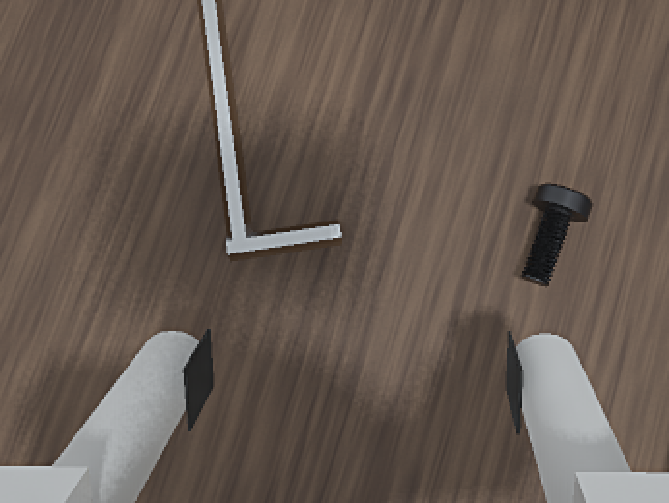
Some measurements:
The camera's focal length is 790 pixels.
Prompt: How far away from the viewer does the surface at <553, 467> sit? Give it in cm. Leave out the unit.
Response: 11.8

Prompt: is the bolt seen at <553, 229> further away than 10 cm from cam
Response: yes

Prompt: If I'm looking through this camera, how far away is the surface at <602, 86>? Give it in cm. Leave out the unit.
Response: 21.5

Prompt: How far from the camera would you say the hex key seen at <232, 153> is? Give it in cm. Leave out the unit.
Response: 21.0

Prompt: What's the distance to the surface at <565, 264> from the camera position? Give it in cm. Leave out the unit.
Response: 21.0

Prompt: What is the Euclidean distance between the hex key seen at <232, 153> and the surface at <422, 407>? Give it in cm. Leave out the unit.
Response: 8.3

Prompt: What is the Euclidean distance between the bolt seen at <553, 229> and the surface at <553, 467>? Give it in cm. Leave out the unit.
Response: 9.4

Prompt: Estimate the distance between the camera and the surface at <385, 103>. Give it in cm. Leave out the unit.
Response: 21.6

